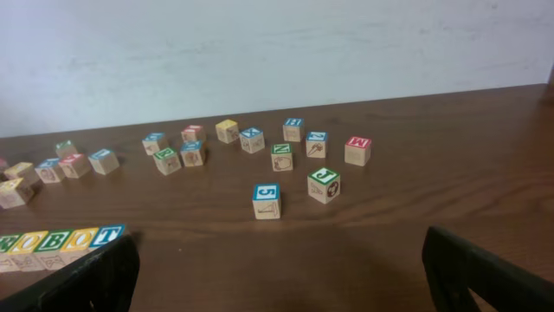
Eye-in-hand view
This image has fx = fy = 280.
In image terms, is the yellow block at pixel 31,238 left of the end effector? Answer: yes
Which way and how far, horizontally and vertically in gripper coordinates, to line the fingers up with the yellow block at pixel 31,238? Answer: Move the gripper 0.272 meters to the left and 0.143 meters down.
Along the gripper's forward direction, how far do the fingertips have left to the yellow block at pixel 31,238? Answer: About 0.170 meters, forward only.
